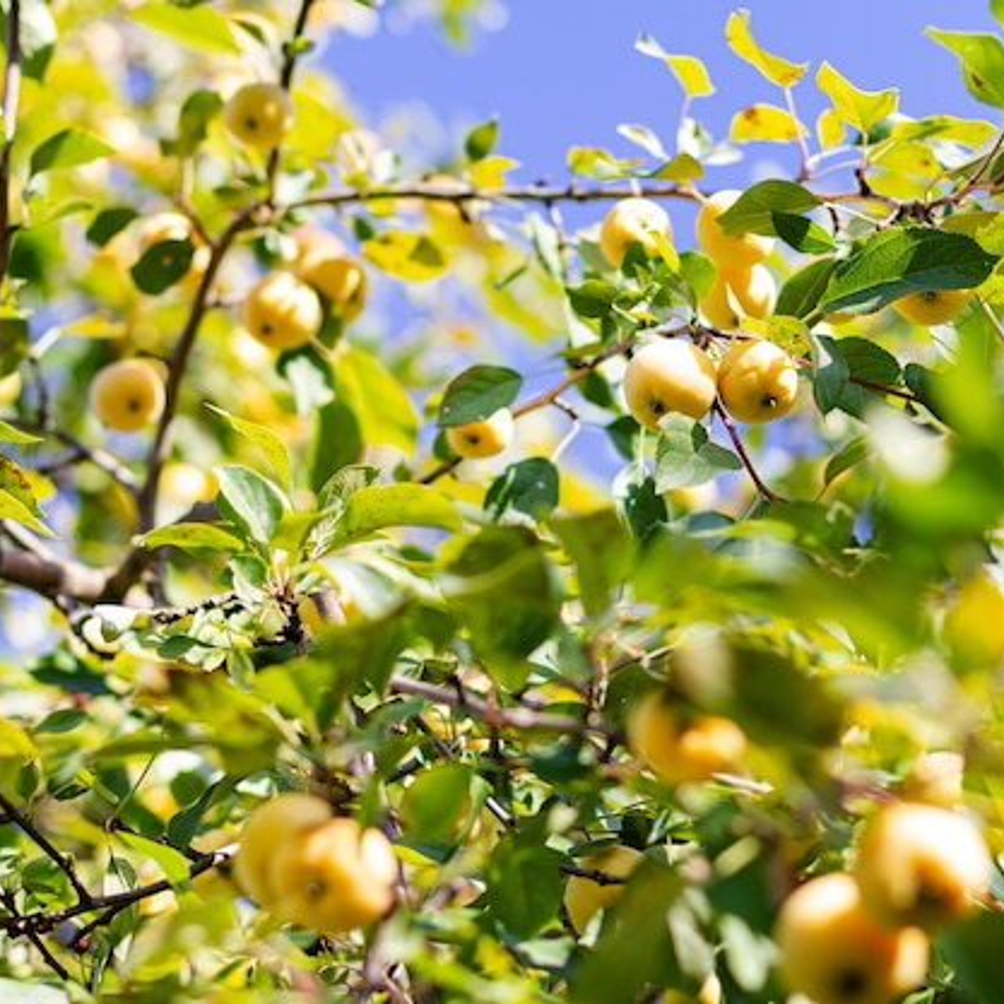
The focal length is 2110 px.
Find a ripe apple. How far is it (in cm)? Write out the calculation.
Pixel: (920, 865)
Opposite edges: (855, 867), (990, 863)
Size in pixels = sqrt((990 - 855)^2 + (867 - 863)^2) = 135 px
Physical size: about 4.0 cm
Depth = focal length * physical size / size in pixels = 2110 * 4.0 / 135 = 62.5 cm
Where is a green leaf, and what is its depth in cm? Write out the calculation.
Pixel: (904, 268)
Opposite edges: (824, 290), (990, 254)
Size in pixels = sqrt((990 - 824)^2 + (290 - 254)^2) = 170 px
Physical size: about 7.1 cm
Depth = focal length * physical size / size in pixels = 2110 * 7.1 / 170 = 88.1 cm
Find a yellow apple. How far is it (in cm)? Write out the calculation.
Pixel: (335, 877)
Opposite edges: (270, 906), (393, 855)
Size in pixels = sqrt((393 - 270)^2 + (906 - 855)^2) = 133 px
Physical size: about 4.4 cm
Depth = focal length * physical size / size in pixels = 2110 * 4.4 / 133 = 69.8 cm
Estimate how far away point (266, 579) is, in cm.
91.1
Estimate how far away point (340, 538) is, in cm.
87.6
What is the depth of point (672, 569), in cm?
66.0
